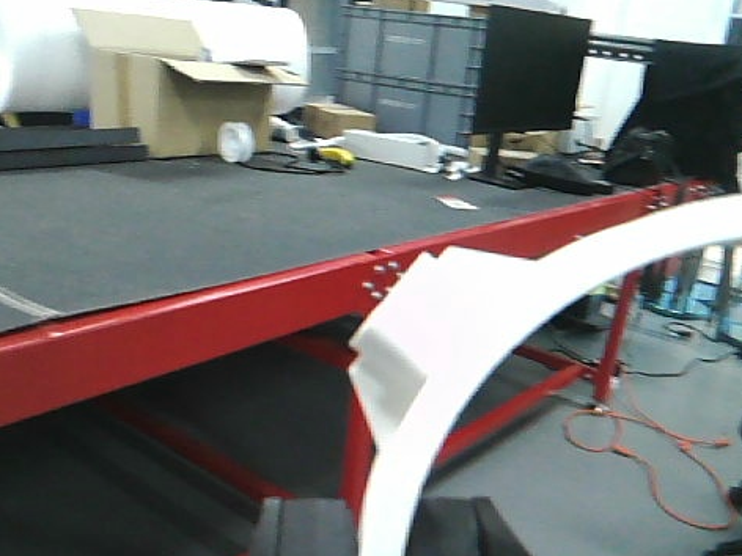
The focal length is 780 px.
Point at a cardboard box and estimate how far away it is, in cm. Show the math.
Pixel: (153, 87)
Endpoints: (143, 139), (196, 33)
Size in pixels = √((196 − 143)² + (139 − 33)²) = 119 px
Real size ≈ 28.5 cm
Depth = focal length × real size ÷ size in pixels = 780 × 28.5 ÷ 119 = 186.8 cm
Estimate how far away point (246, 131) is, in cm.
203.6
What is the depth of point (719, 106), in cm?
247.1
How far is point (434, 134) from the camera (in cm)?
273.0
